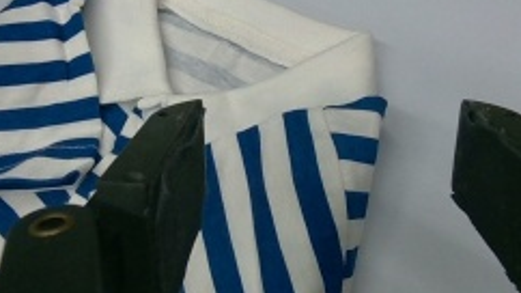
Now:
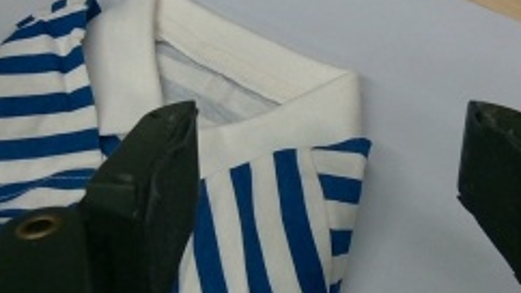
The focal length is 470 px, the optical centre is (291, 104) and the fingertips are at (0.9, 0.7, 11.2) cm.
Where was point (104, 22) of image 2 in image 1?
out of view
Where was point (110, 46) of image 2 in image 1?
[112, 15]
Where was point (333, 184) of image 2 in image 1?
[347, 143]
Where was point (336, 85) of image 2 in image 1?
[347, 46]
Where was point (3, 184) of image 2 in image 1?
out of view
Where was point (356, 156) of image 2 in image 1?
[371, 114]
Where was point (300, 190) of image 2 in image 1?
[312, 151]
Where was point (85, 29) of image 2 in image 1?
out of view
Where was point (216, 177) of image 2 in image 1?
[222, 142]
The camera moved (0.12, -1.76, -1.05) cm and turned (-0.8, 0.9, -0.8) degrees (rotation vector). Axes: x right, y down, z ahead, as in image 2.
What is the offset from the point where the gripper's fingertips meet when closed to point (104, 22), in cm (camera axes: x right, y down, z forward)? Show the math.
Match in image 1: out of view, so can't triangulate
Estimated depth: about 22.6 cm
Right of the camera = (x - centre x) * depth / focal length = (104 - 291) * 22.6 / 470 = -9.0 cm
Down from the camera = (y - centre y) * depth / focal length = (22 - 104) * 22.6 / 470 = -3.9 cm
Offset = (right, down, depth) - fingertips = (-9.0, -3.9, 22.6) - (0.9, 0.7, 11.2) = (-9.9, -4.6, 11.4) cm
Is that point where the fingertips would close? no
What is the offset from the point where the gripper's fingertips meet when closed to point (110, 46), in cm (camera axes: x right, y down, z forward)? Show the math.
Match in image 1: (112, 15)
Lens distortion: small
Without the rotation = (112, 15) rotated by (0.8, -0.9, 0.8) degrees = (104, 5)
Parallax in y = 5 - 46 = -41 px
Pixels from centre = 5 - 104 = -99 px
Depth = (focal length * move down - pixels from centre * move ahead) / parallax = (470 * (-1.76) - (-99) * (-1.05)) / (-41) = (-827.2 - 103.95) / (-41) = -931.15 / (-41) = 22.7 cm
Right of the camera = (x - centre x) * depth / focal length = (110 - 291) * 22.7 / 470 = -8.7 cm
Down from the camera = (y - centre y) * depth / focal length = (46 - 104) * 22.7 / 470 = -2.8 cm
Offset = (right, down, depth) - fingertips = (-8.7, -2.8, 22.7) - (0.9, 0.7, 11.2) = (-9.6, -3.5, 11.5) cm
Is that point where the fingertips would close? no
